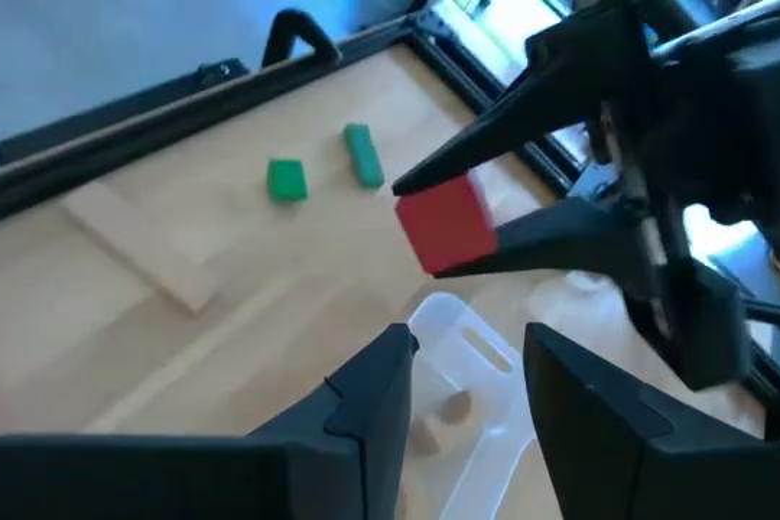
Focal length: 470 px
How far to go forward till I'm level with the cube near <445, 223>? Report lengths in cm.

About 7.1 cm.

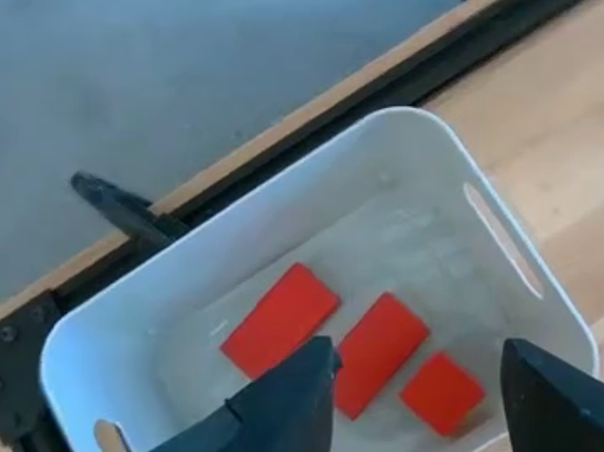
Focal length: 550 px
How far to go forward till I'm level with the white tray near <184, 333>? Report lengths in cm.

About 16.5 cm.

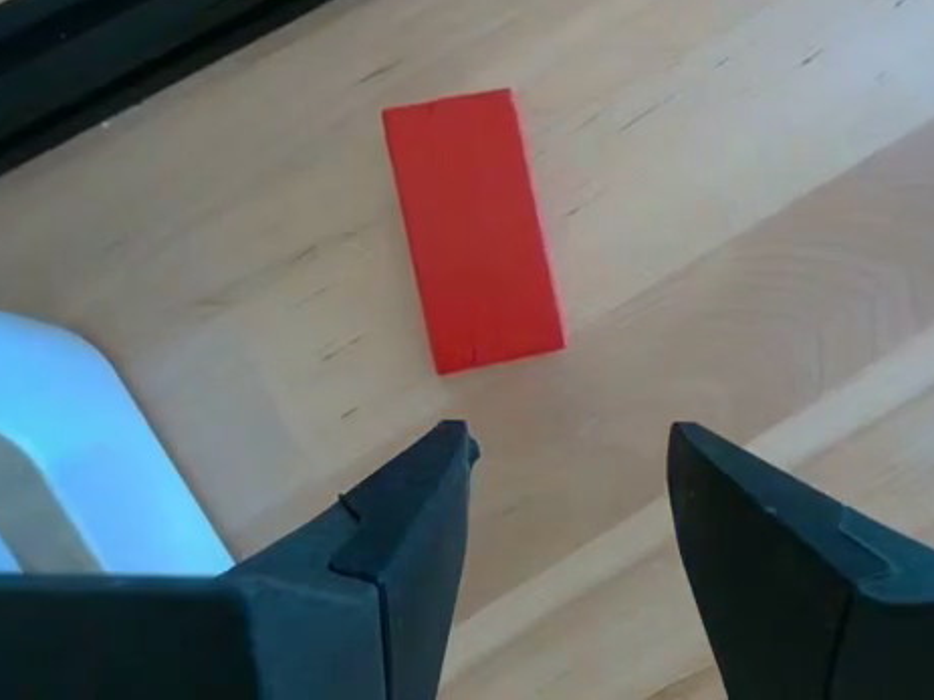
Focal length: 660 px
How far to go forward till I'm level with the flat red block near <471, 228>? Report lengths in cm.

About 5.1 cm.

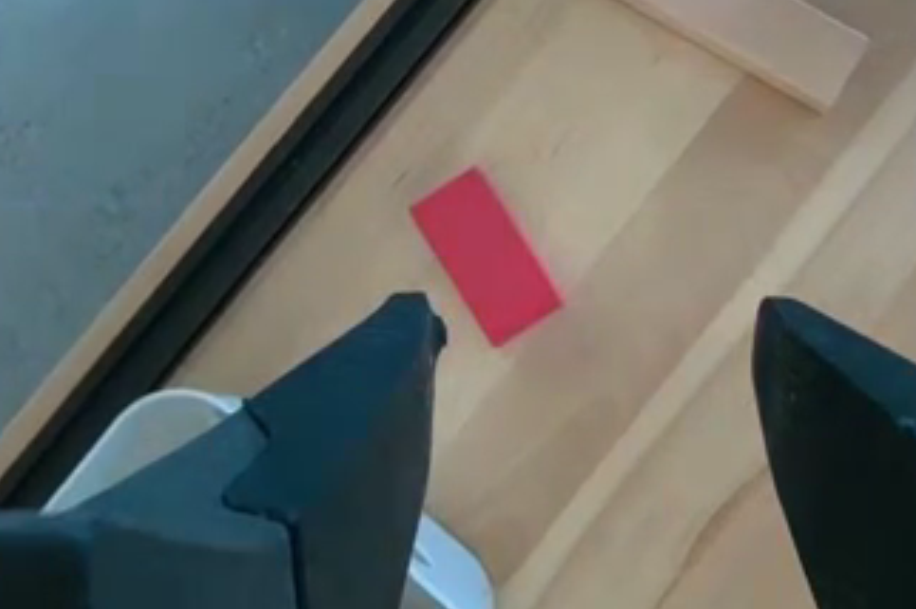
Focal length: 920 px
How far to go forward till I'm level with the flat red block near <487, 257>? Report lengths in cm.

About 21.3 cm.

